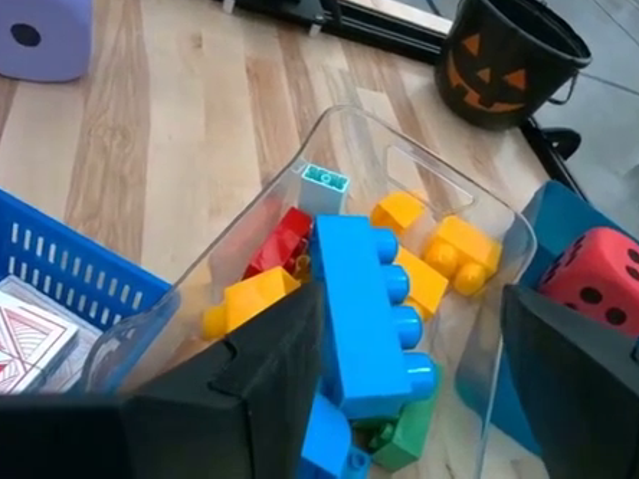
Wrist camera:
### Taking horizontal pixel position as a number rising toward the right, does the red die @ 605,279 score higher than the yellow brick @ 400,207?
yes

### With a left-right mirroring error, which side of the gripper would the red die @ 605,279 show up on in the camera image, right or left?
left

### To make 'the green brick @ 396,443 is ___ the camera than the yellow brick @ 400,207' false, which would you put in the blank, closer to or farther from?
farther from

